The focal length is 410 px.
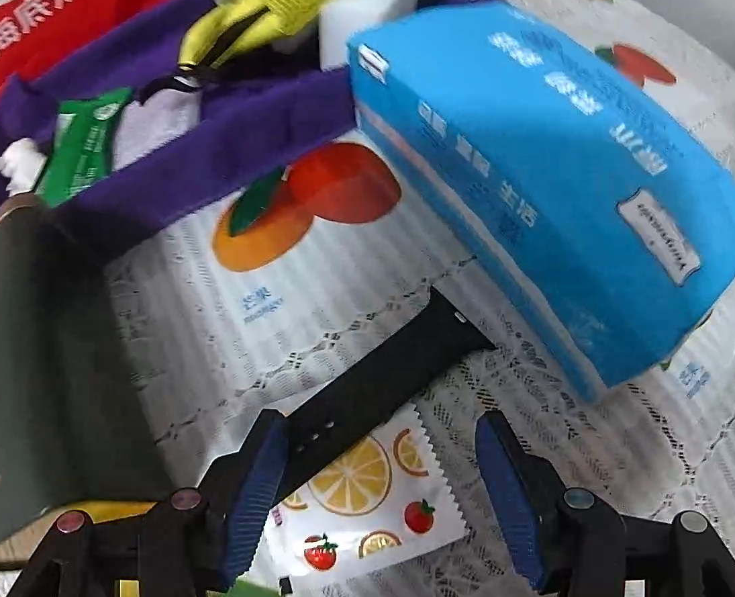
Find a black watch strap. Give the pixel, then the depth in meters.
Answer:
[389,378], 0.135 meters

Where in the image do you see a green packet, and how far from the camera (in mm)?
[84,153], 186 mm

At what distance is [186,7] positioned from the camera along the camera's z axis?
24.1 cm

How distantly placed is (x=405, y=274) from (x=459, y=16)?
0.355 feet

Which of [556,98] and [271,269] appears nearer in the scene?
[556,98]

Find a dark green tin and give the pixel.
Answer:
(27, 378)

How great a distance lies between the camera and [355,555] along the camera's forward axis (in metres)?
0.111

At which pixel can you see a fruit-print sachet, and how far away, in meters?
(369, 499), 0.119 meters

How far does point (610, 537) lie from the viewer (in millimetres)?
57

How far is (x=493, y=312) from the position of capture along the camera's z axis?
14.5 cm

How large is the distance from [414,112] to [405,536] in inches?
5.42

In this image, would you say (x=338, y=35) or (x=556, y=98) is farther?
(x=338, y=35)

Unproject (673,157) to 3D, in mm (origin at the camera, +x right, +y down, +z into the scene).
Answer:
(95, -46, 98)

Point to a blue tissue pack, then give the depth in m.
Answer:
(550, 183), 0.099 m

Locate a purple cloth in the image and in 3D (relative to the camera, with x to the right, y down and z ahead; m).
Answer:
[228, 150], at (-0.059, -0.063, 0.159)

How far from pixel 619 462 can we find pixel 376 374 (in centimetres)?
9.2

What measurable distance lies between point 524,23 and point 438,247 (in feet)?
0.336

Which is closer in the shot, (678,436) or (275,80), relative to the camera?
(678,436)

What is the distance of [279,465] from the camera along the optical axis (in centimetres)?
10.7

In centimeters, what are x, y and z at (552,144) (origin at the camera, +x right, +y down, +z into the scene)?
(5.2, -4.4, 10.3)

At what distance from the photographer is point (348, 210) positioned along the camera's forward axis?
16.9 centimetres

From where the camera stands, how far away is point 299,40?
0.633 ft

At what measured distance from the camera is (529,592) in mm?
100
